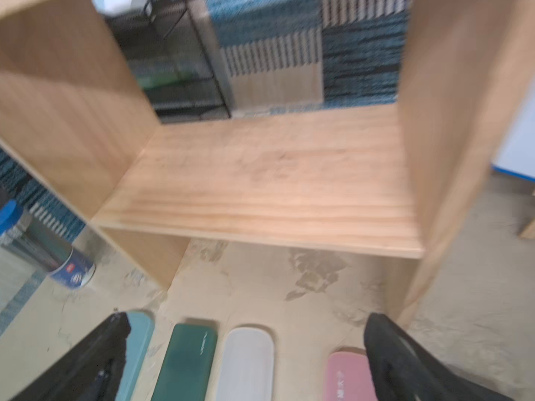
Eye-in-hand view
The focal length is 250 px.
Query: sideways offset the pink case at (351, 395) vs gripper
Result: right by 5.1 in
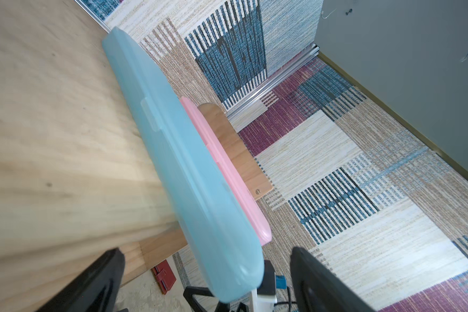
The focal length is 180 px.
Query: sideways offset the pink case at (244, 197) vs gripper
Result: right by 1.5 in
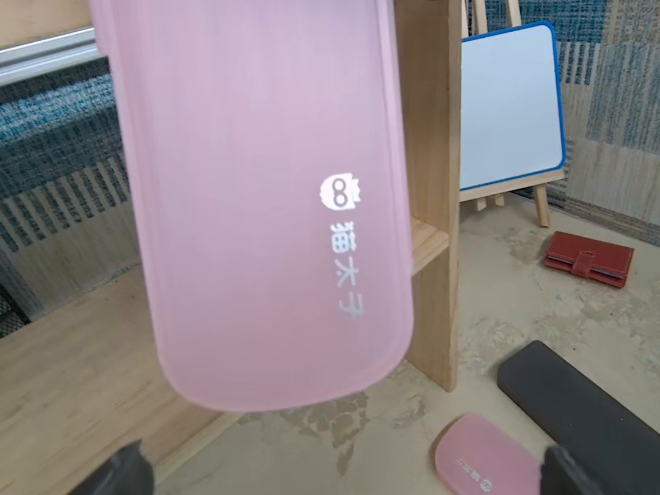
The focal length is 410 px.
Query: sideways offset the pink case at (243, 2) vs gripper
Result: left by 1.0 in
